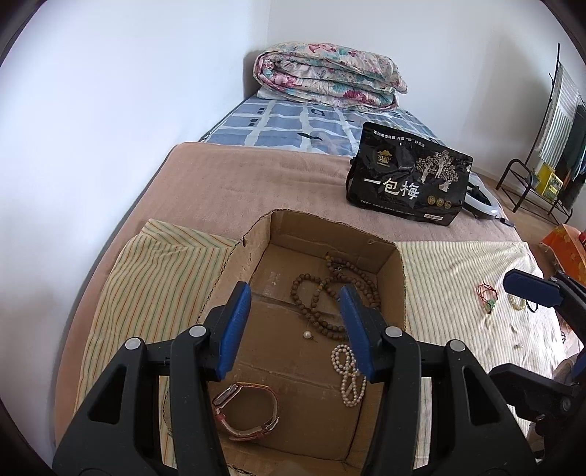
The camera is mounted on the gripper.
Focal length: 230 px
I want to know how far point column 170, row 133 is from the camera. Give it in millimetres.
431 mm.

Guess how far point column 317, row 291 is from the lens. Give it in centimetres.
25.7 cm.

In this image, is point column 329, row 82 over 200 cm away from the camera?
No.

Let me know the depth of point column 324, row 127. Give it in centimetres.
70.4 cm.

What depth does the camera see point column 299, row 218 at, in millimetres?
271 mm.

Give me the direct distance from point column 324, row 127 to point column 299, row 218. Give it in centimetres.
55.5 cm.

